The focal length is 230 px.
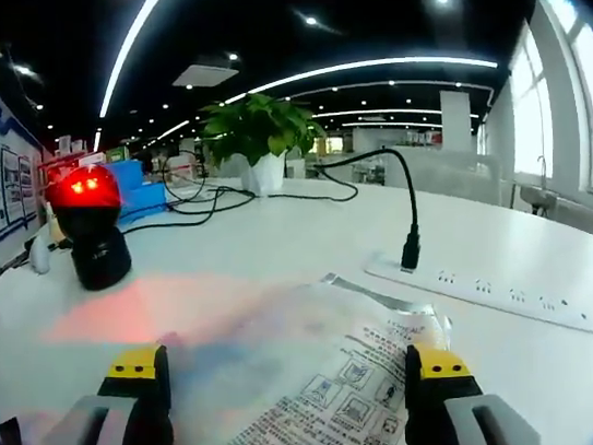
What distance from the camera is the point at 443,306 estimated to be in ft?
0.49

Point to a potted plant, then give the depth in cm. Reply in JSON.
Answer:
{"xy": [261, 135], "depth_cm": 59.0}

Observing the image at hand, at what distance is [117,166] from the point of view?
39.1cm

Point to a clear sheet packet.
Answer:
(332, 391)

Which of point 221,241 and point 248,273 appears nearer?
point 248,273

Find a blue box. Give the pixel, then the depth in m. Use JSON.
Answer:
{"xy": [141, 189], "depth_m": 0.481}

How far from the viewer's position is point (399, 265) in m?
0.22

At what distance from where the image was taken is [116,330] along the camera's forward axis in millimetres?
129

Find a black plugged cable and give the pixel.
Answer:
(411,257)

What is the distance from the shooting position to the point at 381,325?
126mm

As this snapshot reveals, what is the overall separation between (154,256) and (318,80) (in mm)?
5044

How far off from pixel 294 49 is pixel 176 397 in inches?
164.86

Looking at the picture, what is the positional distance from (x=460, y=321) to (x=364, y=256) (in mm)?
134

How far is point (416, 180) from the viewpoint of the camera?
0.78 meters

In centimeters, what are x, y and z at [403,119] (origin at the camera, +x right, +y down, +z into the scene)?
(260.4, -256.8, 486.4)

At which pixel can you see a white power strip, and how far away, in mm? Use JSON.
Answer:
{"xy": [485, 293], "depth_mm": 154}

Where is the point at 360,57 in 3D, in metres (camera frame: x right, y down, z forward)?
(1.081, -2.837, 3.101)

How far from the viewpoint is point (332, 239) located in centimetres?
30.3

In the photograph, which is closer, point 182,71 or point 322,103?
point 182,71

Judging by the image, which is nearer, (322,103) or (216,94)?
(216,94)

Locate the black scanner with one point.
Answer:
[94,233]

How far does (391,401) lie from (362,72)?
493.8 cm

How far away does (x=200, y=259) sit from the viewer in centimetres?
26.0
